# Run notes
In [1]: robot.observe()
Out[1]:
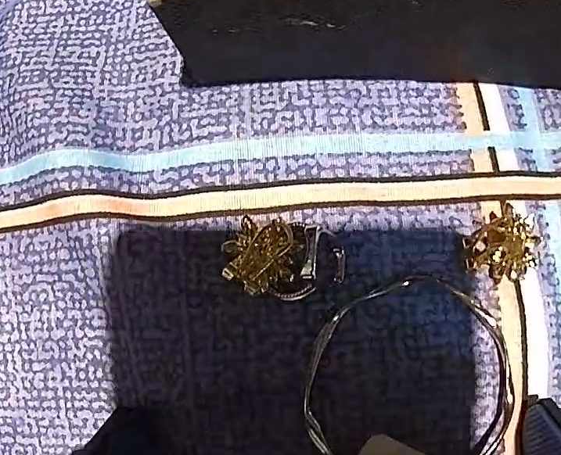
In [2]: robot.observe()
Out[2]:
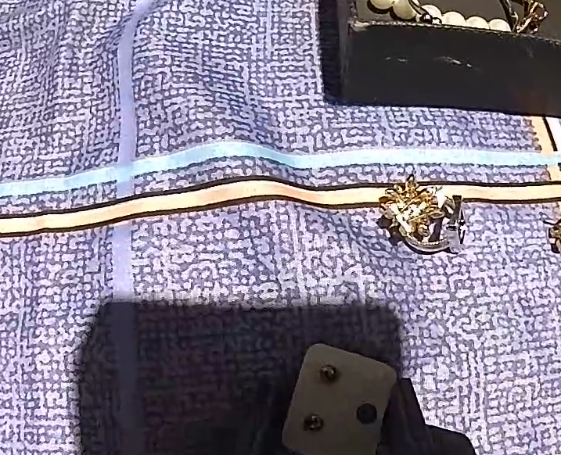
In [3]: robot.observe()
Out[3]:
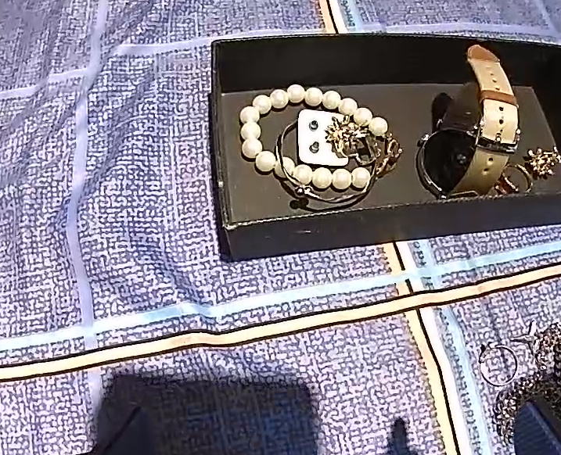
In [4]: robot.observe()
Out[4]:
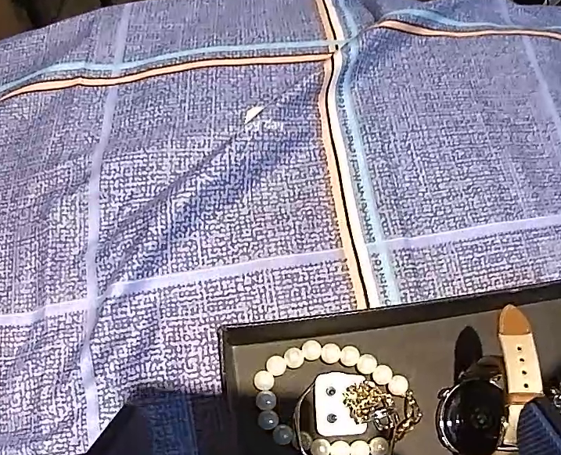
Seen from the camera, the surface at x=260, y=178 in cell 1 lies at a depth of 122 mm.
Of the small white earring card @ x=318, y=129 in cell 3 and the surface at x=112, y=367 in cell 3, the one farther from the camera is the small white earring card @ x=318, y=129 in cell 3.
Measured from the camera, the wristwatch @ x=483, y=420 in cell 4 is 210 mm away.
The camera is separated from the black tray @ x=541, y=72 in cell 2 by 132 mm.
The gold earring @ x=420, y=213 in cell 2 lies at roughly 143 mm from the camera.
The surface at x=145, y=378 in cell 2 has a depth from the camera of 128 mm.
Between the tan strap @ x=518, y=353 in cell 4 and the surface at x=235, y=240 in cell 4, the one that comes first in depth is the tan strap @ x=518, y=353 in cell 4.
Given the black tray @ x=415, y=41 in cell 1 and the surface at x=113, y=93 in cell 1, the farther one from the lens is the surface at x=113, y=93 in cell 1.
